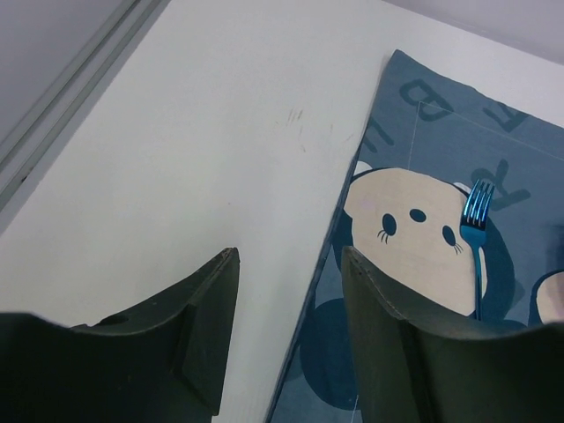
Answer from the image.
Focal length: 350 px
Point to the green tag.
Not in view
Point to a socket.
No socket in view
